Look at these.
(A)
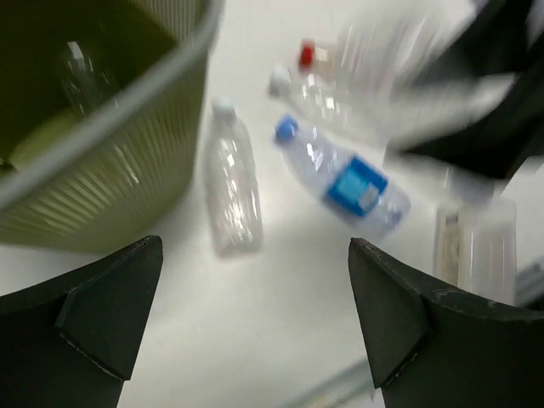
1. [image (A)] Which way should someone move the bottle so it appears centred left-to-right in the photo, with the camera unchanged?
left
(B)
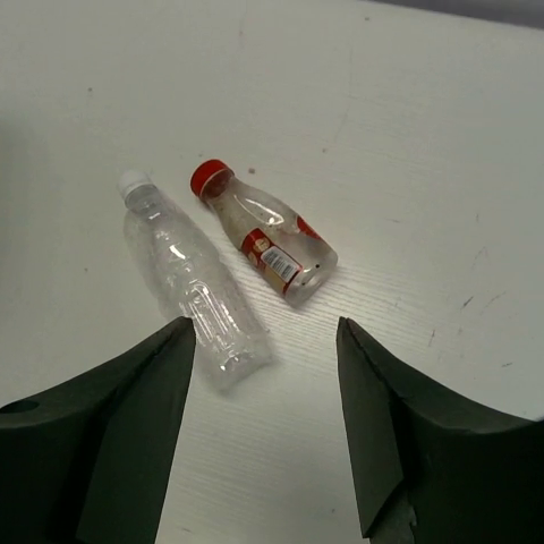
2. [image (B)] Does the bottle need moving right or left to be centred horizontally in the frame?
right
